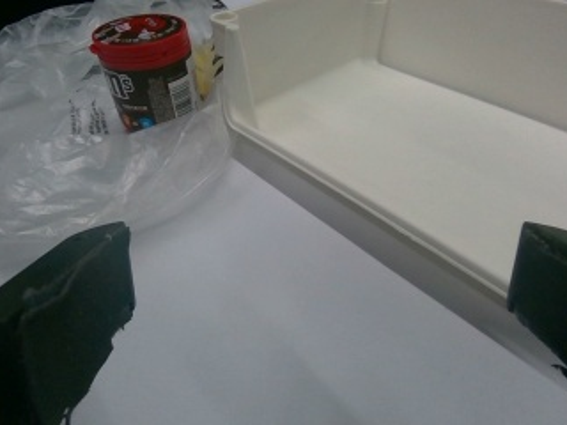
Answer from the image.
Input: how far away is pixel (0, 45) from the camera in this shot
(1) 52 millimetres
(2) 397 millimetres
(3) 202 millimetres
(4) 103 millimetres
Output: 2
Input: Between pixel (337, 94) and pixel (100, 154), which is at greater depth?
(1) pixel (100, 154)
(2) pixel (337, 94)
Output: 2
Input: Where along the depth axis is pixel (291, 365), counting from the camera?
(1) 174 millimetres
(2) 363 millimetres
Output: 1
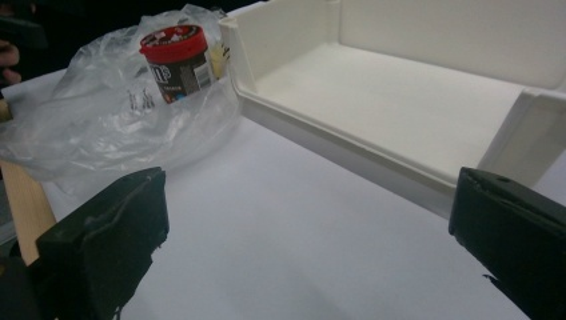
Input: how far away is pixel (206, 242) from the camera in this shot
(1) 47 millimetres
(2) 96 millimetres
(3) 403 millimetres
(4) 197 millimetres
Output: 4
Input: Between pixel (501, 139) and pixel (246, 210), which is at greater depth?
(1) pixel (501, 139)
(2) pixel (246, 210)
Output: 2
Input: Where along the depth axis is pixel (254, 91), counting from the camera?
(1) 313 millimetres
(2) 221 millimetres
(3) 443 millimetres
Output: 1
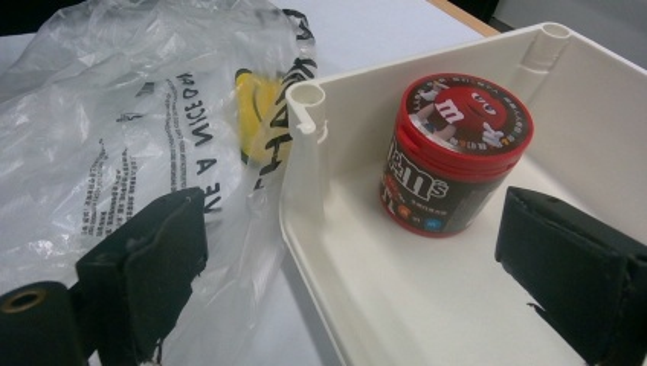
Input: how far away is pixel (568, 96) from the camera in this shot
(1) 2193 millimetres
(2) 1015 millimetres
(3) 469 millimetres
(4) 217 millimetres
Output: 4
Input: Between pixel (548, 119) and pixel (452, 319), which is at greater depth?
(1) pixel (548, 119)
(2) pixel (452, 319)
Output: 1
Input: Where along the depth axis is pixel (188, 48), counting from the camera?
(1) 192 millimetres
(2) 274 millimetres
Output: 2
